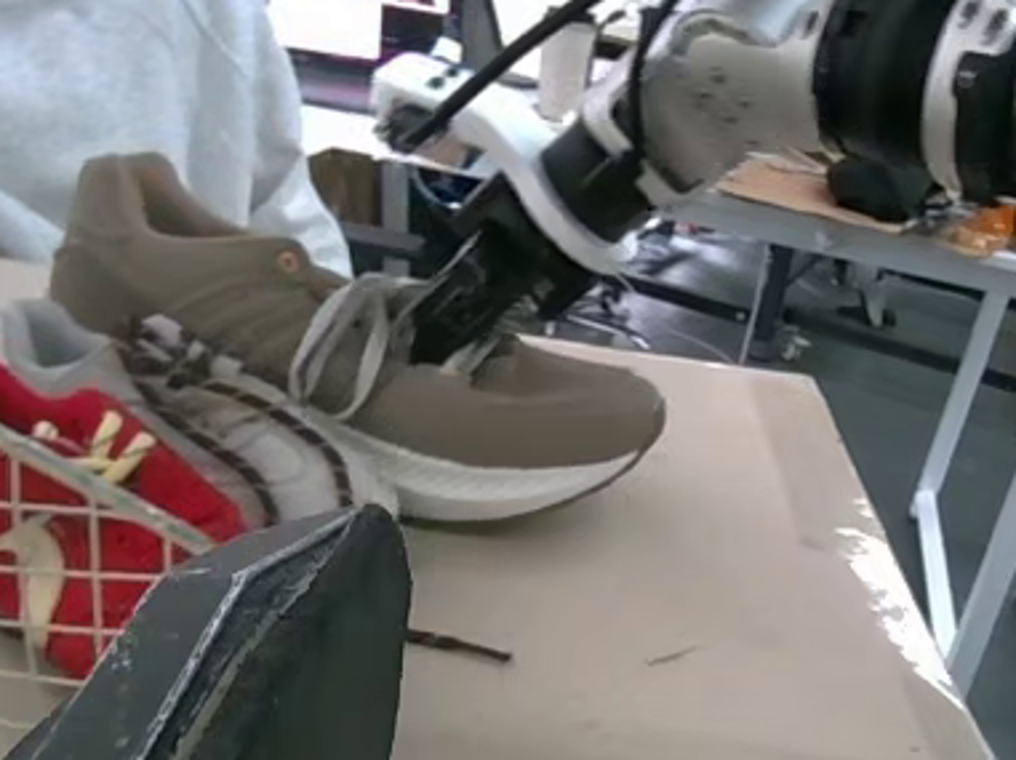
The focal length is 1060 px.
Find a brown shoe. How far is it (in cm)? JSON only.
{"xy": [502, 433], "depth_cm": 38.6}
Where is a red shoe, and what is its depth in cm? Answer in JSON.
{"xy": [17, 566], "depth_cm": 29.2}
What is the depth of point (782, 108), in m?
0.343
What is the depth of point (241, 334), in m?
0.379
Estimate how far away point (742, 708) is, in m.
0.343
